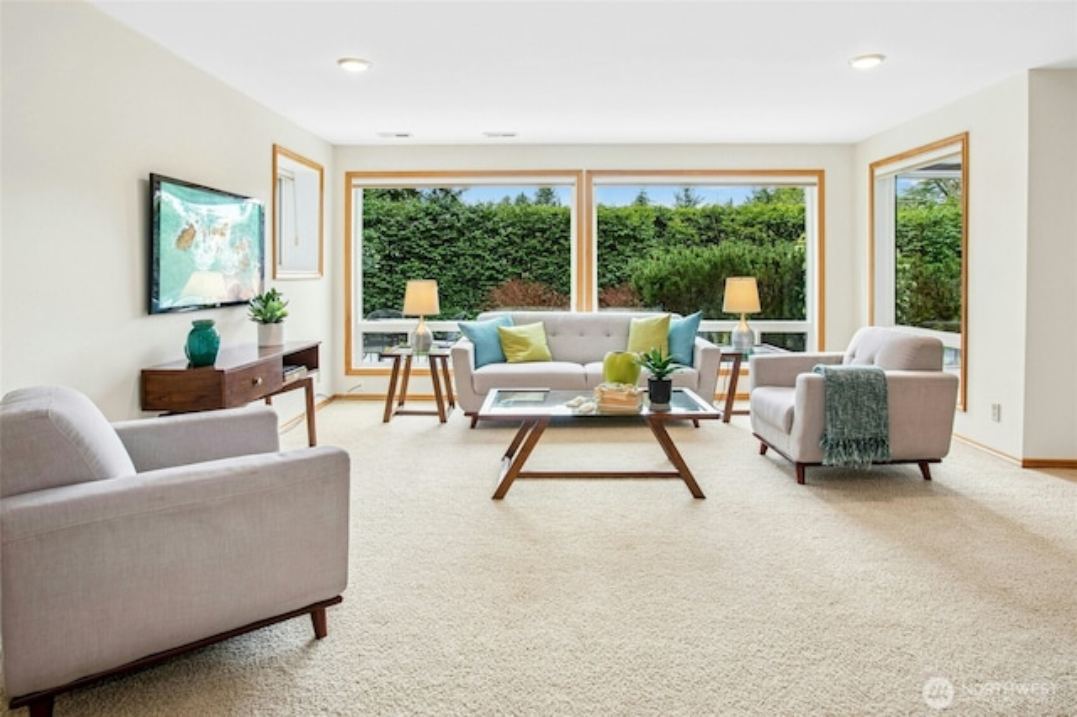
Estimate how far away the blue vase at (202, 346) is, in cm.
391.8
